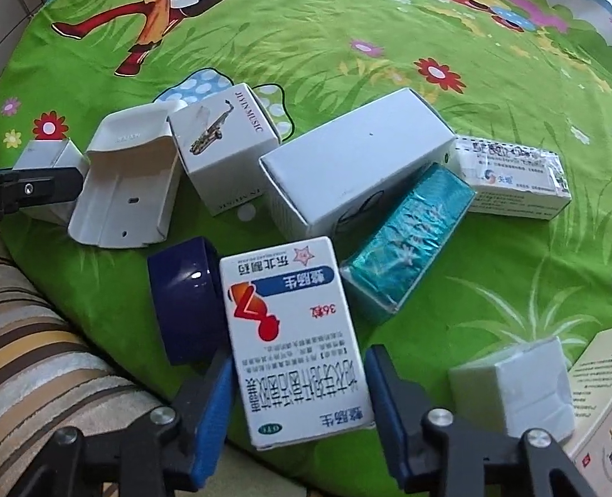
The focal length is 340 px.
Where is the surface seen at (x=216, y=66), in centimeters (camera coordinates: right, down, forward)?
(-6.4, -13.2, 21.6)

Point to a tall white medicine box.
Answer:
(294, 339)

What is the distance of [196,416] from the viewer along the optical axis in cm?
7.7

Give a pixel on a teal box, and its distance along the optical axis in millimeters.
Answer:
[403,238], 130 millimeters

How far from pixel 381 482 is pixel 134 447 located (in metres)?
0.11

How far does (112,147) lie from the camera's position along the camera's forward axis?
0.16m

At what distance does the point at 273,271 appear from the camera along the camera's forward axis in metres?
0.12

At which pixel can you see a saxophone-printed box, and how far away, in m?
(225, 144), 0.134 m

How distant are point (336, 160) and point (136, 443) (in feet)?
0.38

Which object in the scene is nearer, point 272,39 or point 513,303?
point 513,303

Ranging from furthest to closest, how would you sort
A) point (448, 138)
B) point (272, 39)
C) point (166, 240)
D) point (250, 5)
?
point (250, 5)
point (272, 39)
point (166, 240)
point (448, 138)

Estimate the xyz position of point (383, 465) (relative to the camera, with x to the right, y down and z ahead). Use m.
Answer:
(0.034, 0.094, 0.124)

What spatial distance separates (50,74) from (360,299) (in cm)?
28.7

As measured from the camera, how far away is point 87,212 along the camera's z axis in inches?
6.51

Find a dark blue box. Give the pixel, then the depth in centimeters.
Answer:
[186,301], 12.8 centimeters

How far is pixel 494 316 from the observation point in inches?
5.82

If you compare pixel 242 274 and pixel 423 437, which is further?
pixel 242 274

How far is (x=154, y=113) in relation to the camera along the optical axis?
164 mm

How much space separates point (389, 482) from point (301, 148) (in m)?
0.15

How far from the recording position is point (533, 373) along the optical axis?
96mm

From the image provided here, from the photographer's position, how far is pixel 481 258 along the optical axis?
0.16m
